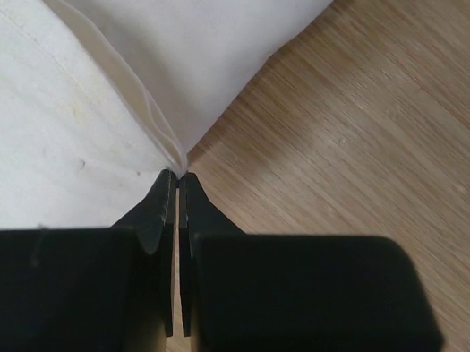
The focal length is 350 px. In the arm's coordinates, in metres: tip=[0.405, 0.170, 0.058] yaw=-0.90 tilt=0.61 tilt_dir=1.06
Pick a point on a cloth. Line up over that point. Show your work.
Cloth: at (72, 52)
Where the gripper would land: (200, 145)
Offset right in the image ~ -0.049 m
Offset up in the image ~ 0.051 m
Image right, in the arm's axes = (cos(yaw), sin(yaw)) = (cos(-0.90), sin(-0.90)) = (0.622, -0.783)
Image up, in the arm's axes = (-sin(yaw), cos(yaw)) = (0.783, 0.622)
Move = offset right * image right + offset up * image up = -0.049 * (0.622, -0.783) + 0.051 * (0.783, 0.622) = (0.009, 0.070) m
Goal = tip + move = (0.405, 0.170) + (0.009, 0.070) = (0.414, 0.240) m
Length of the move = sqrt(0.009**2 + 0.070**2) = 0.071 m
Lined up before moving (within 0.02 m)? 0.071 >= 0.02, so no
